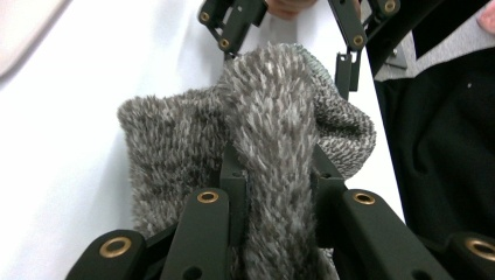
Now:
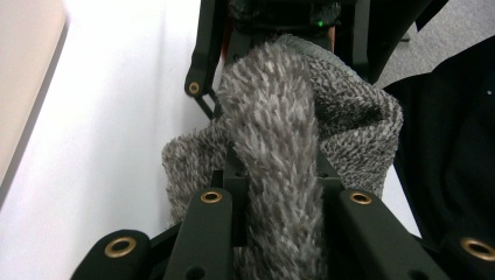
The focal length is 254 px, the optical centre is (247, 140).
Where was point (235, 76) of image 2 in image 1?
moved
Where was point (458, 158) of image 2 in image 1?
[432, 132]
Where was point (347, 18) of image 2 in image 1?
out of view
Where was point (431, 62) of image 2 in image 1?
hidden
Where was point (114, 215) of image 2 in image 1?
[136, 79]
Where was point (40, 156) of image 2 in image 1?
[77, 20]
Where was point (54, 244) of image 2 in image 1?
[79, 87]
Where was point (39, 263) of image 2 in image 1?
[63, 96]
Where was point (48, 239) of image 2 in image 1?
[74, 82]
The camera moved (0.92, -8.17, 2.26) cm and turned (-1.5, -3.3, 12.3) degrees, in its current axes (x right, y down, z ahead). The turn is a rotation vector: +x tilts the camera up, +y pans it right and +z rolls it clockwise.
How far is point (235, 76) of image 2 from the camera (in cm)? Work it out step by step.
In image 1: it moved, so can't triangulate
Estimated depth ~ 8.8 cm
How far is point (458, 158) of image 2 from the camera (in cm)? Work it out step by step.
In image 1: (432, 132)
Lens distortion: small
Corrected for the turn = (432, 132) rotated by (1.5, 3.3, -12.3) degrees = (449, 82)
Parallax in y = 82 - 158 = -76 px
Pixels from centre = 82 - 140 = -58 px
Depth = (focal length * move down - pixels from centre * move ahead) / parallax = (254 * (-8.17) - (-58) * 2.26) / (-76) = (-2075.18 - (-131.08)) / (-76) = -1944.1 / (-76) = 25.6 cm
